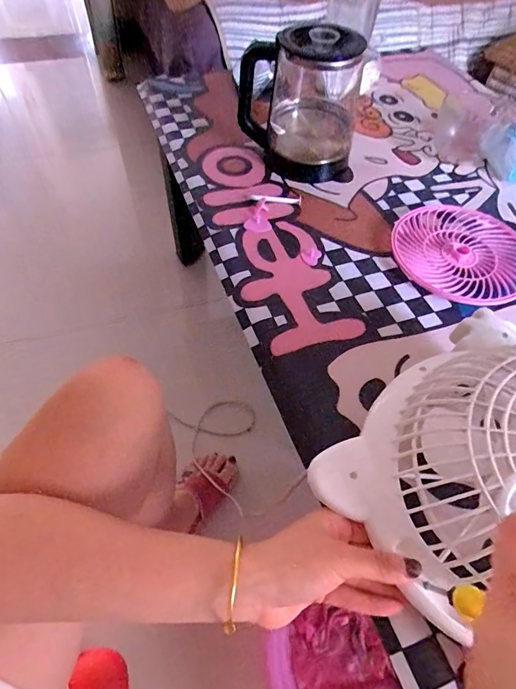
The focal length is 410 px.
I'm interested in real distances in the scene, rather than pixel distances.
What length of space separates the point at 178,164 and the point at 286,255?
266 mm

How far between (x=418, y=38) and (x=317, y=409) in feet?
4.700

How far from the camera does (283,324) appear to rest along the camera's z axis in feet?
1.618

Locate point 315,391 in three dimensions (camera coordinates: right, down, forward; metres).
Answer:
(0.062, 0.050, 0.444)

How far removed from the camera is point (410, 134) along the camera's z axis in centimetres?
75.1

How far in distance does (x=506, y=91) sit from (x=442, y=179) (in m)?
0.924

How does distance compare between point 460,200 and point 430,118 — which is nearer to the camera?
point 460,200

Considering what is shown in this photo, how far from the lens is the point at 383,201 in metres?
0.636

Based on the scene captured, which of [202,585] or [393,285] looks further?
[393,285]

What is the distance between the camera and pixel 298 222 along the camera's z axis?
59.6 centimetres

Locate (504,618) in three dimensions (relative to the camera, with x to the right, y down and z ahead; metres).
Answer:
(0.104, 0.116, 0.174)

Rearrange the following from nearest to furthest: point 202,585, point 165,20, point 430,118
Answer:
point 202,585, point 430,118, point 165,20

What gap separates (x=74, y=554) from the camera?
299 mm

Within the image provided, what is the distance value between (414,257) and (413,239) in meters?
0.036

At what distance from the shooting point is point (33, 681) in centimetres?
34.8

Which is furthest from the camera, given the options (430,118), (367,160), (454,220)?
(430,118)

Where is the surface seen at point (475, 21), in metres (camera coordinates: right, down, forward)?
(0.697, -1.032, 1.323)

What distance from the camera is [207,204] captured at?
61.3cm

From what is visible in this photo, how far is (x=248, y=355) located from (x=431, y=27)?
122.8 cm

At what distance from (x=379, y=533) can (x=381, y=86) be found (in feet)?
2.908

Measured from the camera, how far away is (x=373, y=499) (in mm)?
325

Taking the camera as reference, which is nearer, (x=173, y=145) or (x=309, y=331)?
(x=309, y=331)

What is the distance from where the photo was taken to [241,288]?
20.45 inches
